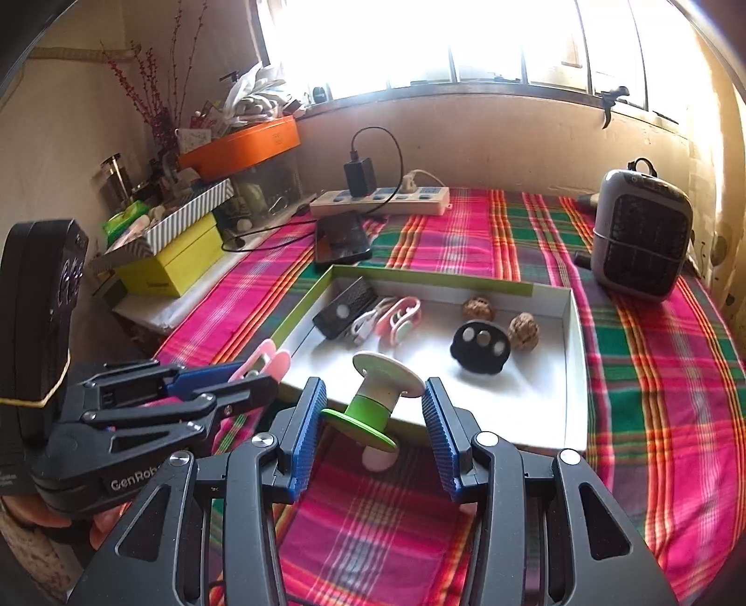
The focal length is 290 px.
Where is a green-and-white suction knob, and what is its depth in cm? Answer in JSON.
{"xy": [390, 379], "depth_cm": 11.3}
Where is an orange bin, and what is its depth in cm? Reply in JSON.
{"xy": [226, 156], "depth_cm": 45.0}
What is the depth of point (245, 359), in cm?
27.3
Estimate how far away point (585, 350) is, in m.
0.198
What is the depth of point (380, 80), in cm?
46.0
